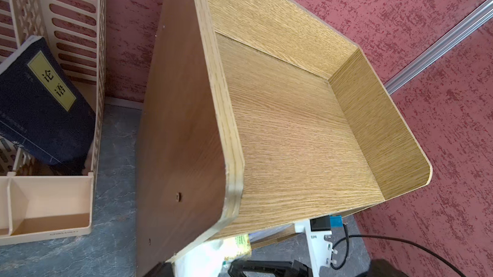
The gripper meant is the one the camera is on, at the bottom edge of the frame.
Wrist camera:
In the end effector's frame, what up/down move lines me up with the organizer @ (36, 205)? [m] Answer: down: 0.129 m
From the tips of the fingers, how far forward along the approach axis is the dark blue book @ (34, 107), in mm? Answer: 228 mm
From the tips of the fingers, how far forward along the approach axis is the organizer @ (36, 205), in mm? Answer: 195 mm
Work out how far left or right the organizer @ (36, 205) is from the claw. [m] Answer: left: 0.375 m
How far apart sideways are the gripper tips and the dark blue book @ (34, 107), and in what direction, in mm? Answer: left: 339 mm
